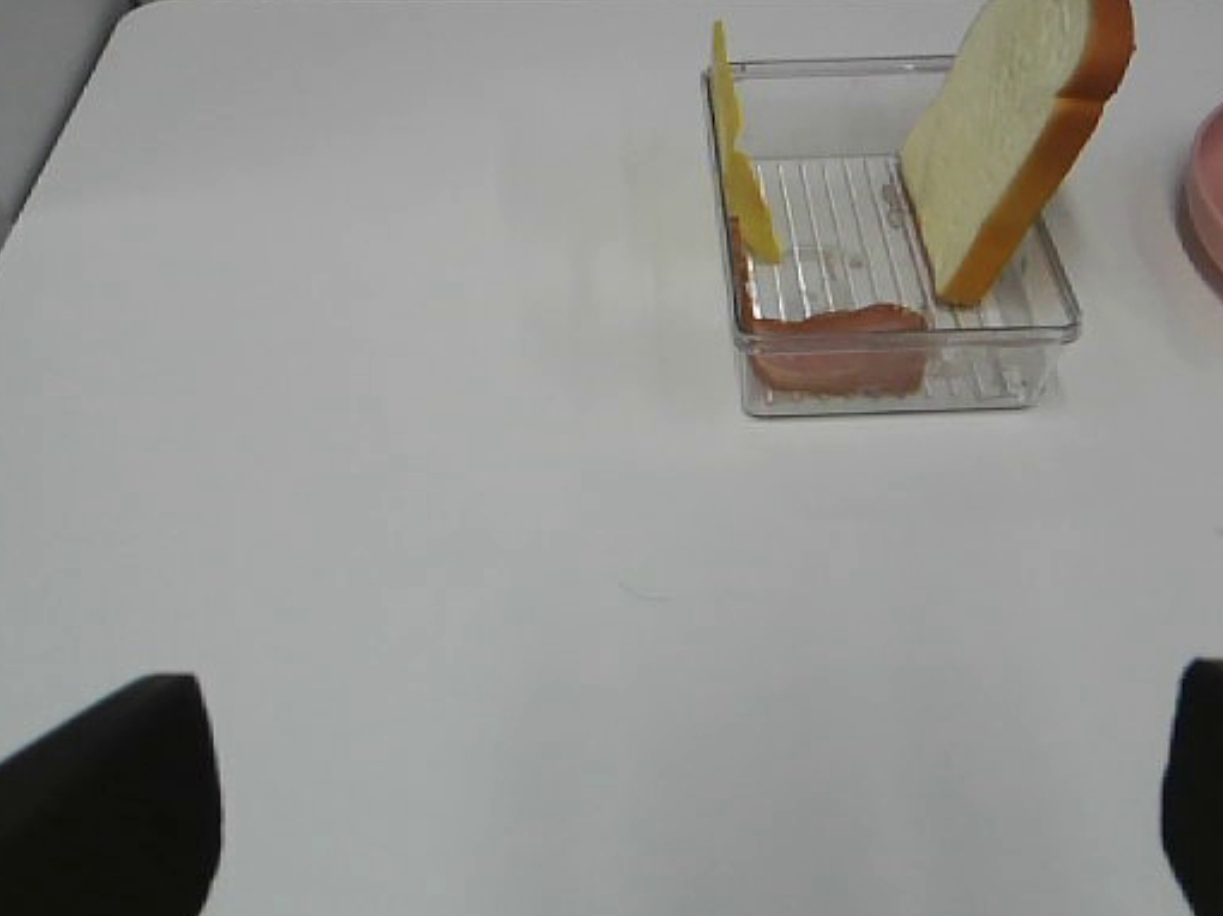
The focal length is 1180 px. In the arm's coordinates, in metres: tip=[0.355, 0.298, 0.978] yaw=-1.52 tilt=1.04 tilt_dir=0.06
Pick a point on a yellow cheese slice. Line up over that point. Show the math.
Yellow cheese slice: pixel (739, 181)
Going straight down, the gripper lands: below the picture
Gap right in the picture ≈ 0.026 m
Gap up in the picture ≈ 0.364 m
Picture right, in the arm's axes = (cos(yaw), sin(yaw)) = (cos(-1.52), sin(-1.52)) = (0.051, -0.999)
Picture up, in the arm's axes = (-sin(yaw), cos(yaw)) = (0.999, 0.051)
Move = gap right · picture right + gap up · picture up = 0.026 · (0.051, -0.999) + 0.364 · (0.999, 0.051) = (0.365, -0.007) m
Goal = tip + move = (0.355, 0.298) + (0.365, -0.007) = (0.720, 0.291) m
Length of the move = √(0.365² + (-0.007)²) = 0.365 m
Lined up to begin with (within 0.02 m)? 0.365 ≥ 0.02, so no
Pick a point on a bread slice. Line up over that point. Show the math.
Bread slice: pixel (1044, 53)
Going straight down, the gripper lands: below the picture
Gap right in the picture ≈ 0.140 m
Gap up in the picture ≈ 0.357 m
Picture right, in the arm's axes = (cos(yaw), sin(yaw)) = (cos(-1.52), sin(-1.52)) = (0.051, -0.999)
Picture up, in the arm's axes = (-sin(yaw), cos(yaw)) = (0.999, 0.051)
Move = gap right · picture right + gap up · picture up = 0.140 · (0.051, -0.999) + 0.357 · (0.999, 0.051) = (0.364, -0.122) m
Goal = tip + move = (0.355, 0.298) + (0.364, -0.122) = (0.719, 0.176) m
Length of the move = √(0.364² + (-0.122)²) = 0.384 m
Lined up to begin with (within 0.02 m)? 0.384 ≥ 0.02, so no
